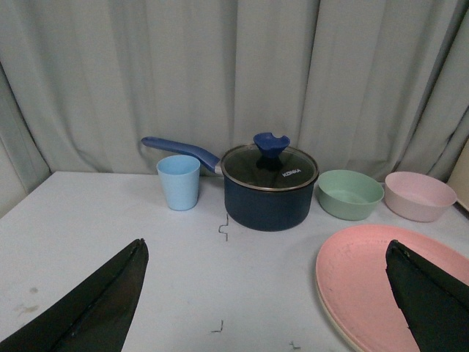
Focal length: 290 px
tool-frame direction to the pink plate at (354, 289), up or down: Down.
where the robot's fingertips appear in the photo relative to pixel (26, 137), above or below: Below.
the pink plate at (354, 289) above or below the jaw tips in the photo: Below.
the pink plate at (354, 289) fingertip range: 13.6 inches.
